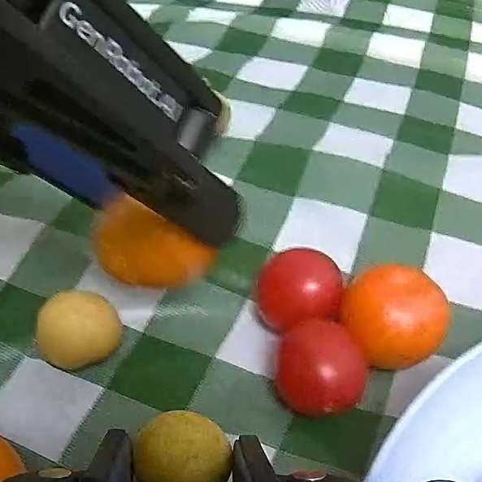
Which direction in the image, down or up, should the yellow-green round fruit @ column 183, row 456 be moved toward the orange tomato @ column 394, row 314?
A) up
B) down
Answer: A
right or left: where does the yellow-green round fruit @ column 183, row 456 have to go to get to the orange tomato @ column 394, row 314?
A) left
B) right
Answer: B
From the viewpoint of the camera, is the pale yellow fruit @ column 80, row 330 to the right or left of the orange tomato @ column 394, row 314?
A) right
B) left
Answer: B
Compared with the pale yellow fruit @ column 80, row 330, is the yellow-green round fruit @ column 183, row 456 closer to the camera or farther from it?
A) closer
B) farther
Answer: A
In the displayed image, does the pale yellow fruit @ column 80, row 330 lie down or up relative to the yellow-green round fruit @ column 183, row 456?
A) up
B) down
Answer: A
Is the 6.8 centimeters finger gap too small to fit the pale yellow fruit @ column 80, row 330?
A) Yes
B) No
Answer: B
